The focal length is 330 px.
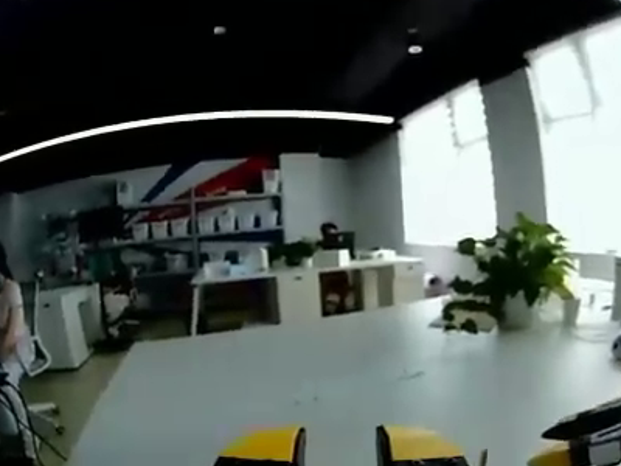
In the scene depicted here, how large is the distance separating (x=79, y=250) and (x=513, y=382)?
490.3 cm

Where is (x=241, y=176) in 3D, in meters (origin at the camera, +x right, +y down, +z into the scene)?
(-1.255, -1.049, 5.864)

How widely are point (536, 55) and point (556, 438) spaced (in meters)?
3.094

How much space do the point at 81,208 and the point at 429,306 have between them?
602.9 centimetres

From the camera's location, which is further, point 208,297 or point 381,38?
point 208,297

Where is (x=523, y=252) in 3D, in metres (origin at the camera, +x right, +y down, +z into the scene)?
(0.622, 0.037, 0.817)

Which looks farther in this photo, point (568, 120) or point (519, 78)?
point (519, 78)

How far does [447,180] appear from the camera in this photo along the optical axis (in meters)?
3.638

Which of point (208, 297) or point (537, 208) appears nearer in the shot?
point (537, 208)

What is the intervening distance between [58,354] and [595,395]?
12.512 ft

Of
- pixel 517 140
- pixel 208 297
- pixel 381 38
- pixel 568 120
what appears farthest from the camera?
pixel 208 297

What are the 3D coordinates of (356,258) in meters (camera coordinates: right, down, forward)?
(0.546, 0.302, 3.895)

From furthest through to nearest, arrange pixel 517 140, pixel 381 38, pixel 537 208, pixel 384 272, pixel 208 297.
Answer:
pixel 208 297, pixel 384 272, pixel 381 38, pixel 517 140, pixel 537 208

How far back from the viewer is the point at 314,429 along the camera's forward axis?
46.4 cm

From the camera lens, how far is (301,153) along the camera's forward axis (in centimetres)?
609.6

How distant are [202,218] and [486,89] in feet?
15.085

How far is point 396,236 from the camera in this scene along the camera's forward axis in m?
4.793

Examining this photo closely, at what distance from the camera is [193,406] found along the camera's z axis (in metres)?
0.558

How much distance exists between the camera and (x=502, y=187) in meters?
2.703

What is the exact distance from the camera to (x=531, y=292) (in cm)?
75.7

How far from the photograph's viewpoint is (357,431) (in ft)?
1.462

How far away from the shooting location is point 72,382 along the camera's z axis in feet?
7.466

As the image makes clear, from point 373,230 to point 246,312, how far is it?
2514mm
